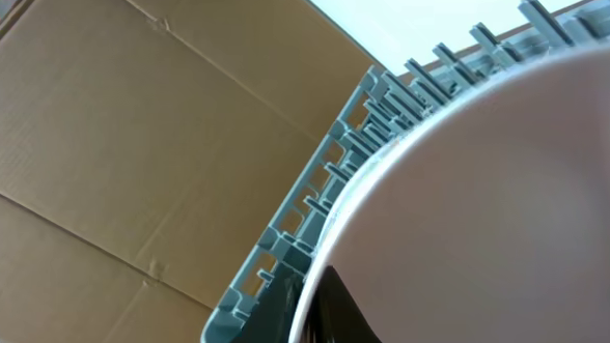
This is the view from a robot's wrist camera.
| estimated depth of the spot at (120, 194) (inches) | 22.5 |
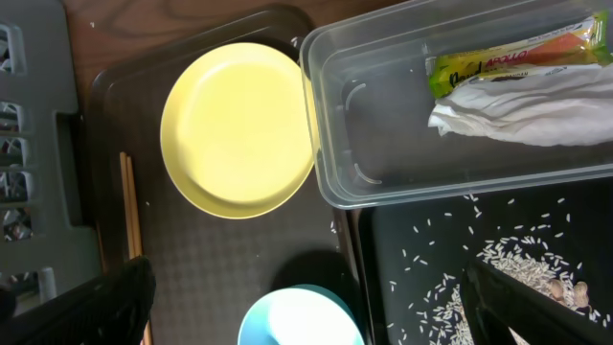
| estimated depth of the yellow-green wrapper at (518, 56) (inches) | 10.2 |
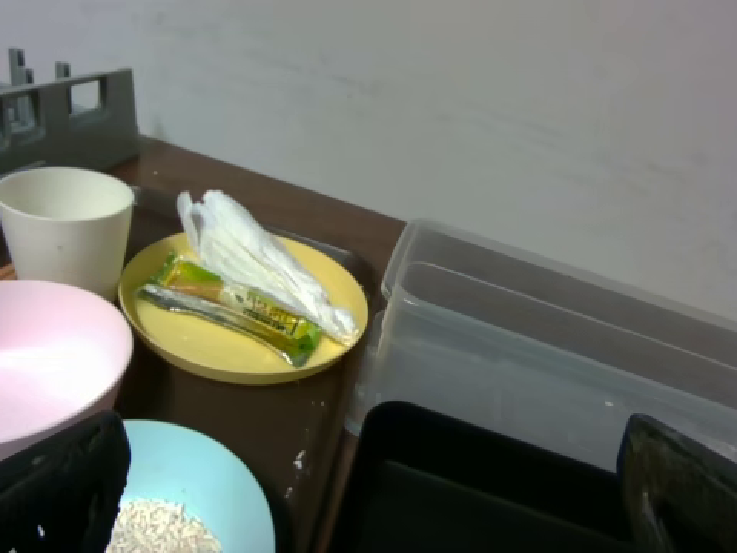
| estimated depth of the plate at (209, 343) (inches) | 13.8 |
